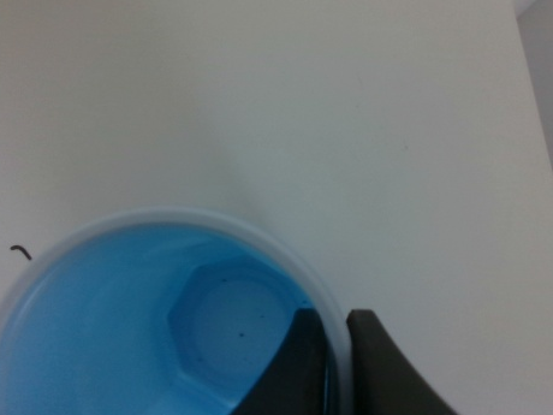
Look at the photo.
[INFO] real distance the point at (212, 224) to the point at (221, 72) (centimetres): 5.4
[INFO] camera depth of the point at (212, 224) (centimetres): 19.4
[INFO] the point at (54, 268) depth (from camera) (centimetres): 17.8
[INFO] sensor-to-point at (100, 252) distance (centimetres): 18.3
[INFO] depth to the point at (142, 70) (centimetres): 19.8
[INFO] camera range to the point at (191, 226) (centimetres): 19.5
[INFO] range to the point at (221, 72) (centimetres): 19.6
